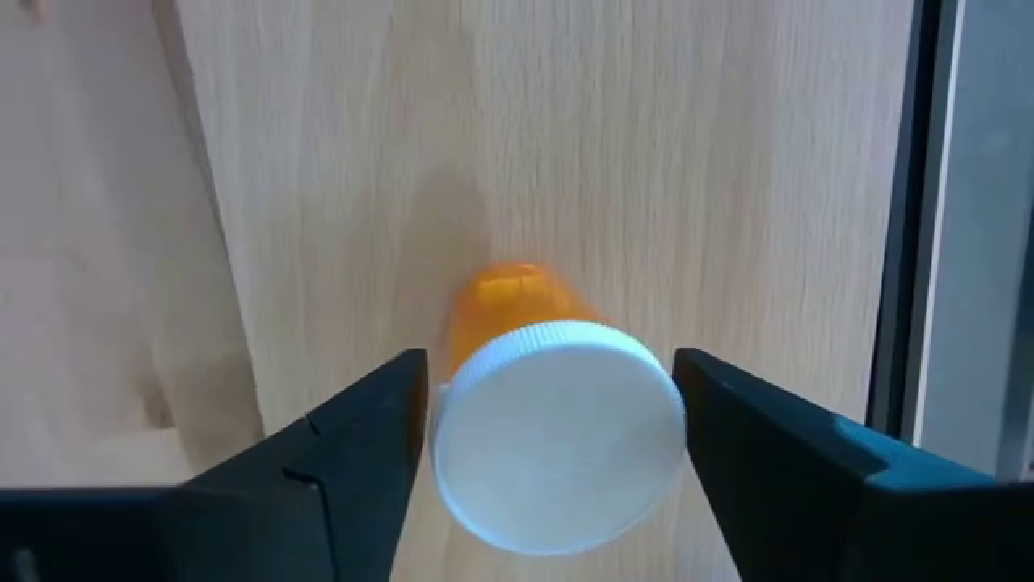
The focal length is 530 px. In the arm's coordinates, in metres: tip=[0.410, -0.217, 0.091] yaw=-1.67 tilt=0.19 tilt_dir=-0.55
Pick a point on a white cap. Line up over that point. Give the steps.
White cap: at (556, 424)
Going straight down, the gripper lands at: (569, 384)
Error right in the image ≈ -0.006 m
Error up in the image ≈ 0.001 m
Image right, in the arm's axes = (cos(yaw), sin(yaw)) = (cos(-1.67), sin(-1.67)) = (-0.099, -0.995)
Image up, in the arm's axes = (-sin(yaw), cos(yaw)) = (0.995, -0.099)
Move = error right · image right + error up · image up = -0.006 · (-0.099, -0.995) + 0.001 · (0.995, -0.099) = (0.002, 0.006) m
Goal = tip + move = (0.410, -0.217) + (0.002, 0.006) = (0.412, -0.211) m
Length of the move = √(0.002² + 0.006²) = 0.006 m
Lined up before moving (within 0.02 m)? 0.006 < 0.02, so yes
